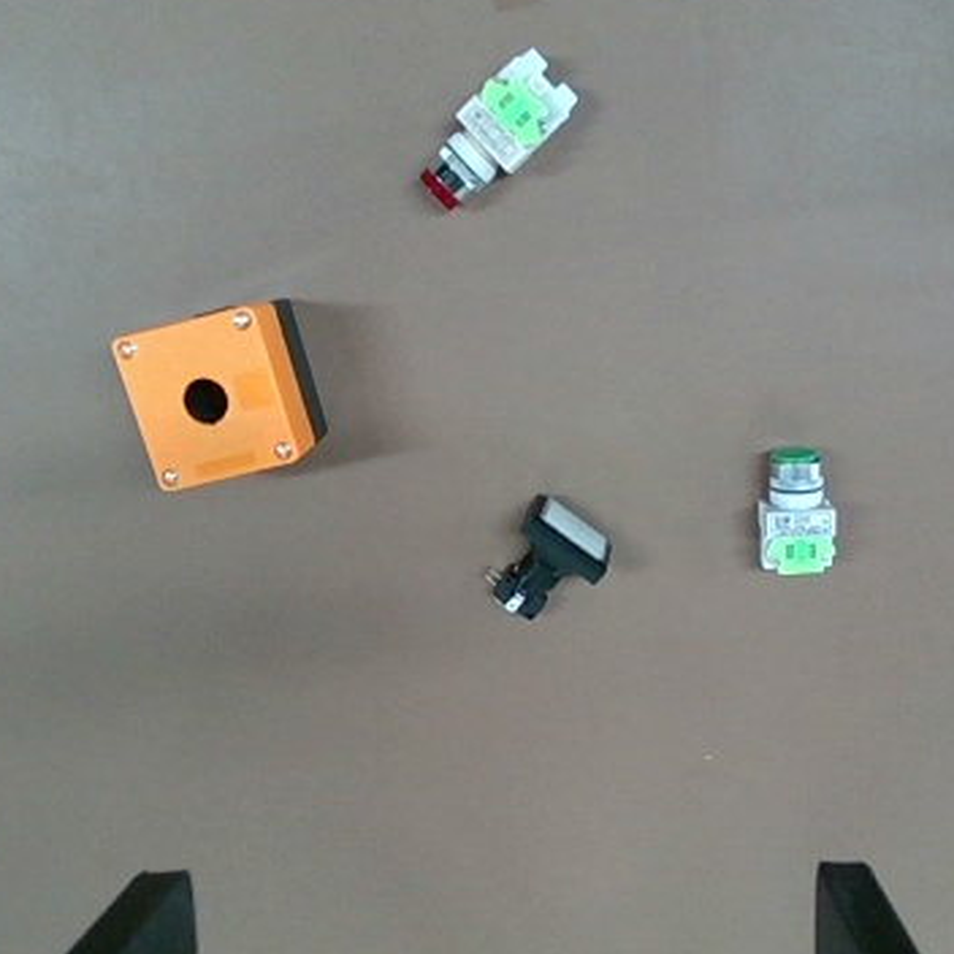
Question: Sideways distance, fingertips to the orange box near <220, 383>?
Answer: Approximately 6.3 in left.

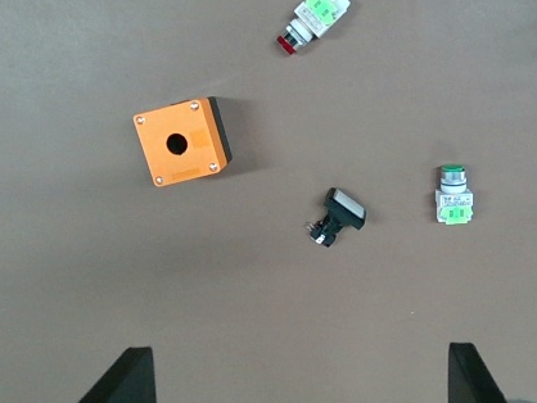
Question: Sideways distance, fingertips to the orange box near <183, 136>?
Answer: Approximately 5.8 in left.

